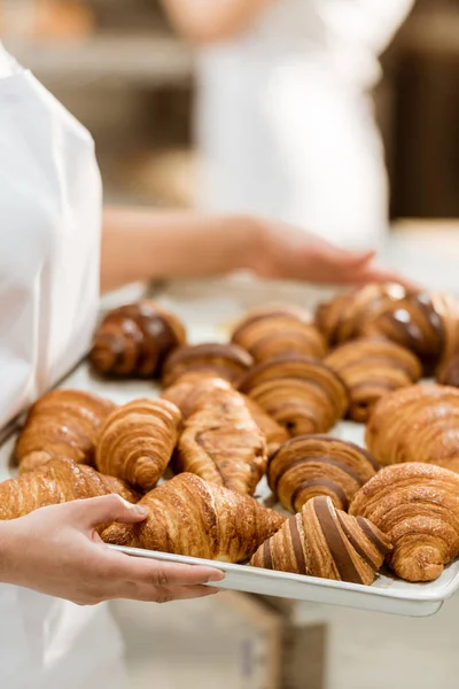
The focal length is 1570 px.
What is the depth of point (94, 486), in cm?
128.0
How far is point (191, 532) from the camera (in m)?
1.211
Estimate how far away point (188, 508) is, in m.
1.223
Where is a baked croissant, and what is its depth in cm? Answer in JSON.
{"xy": [199, 521], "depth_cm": 121.4}
